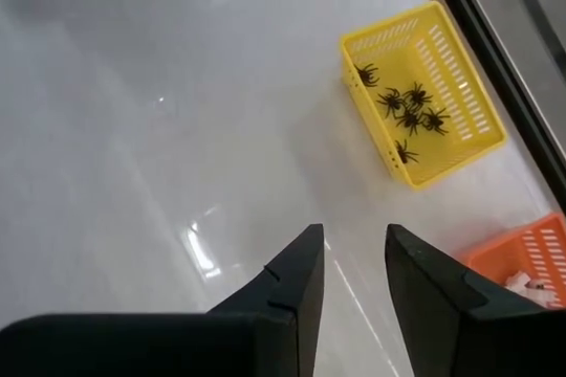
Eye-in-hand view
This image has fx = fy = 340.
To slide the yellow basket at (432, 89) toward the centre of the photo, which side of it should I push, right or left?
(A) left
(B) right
B
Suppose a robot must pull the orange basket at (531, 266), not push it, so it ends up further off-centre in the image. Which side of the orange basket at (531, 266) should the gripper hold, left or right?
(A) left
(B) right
B
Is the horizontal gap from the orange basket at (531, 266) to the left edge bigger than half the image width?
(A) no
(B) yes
B
